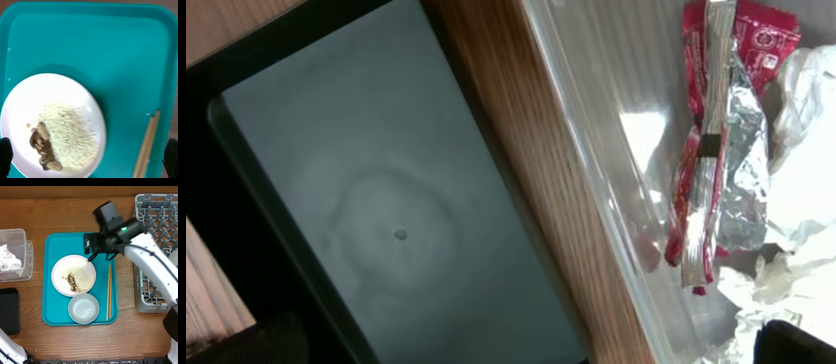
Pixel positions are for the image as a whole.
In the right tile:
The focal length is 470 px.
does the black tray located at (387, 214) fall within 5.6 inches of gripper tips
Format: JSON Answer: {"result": false}
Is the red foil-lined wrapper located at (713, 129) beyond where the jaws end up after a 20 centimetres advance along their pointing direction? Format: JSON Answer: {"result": false}
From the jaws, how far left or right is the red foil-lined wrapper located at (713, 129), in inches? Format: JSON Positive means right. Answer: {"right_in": 3.0}
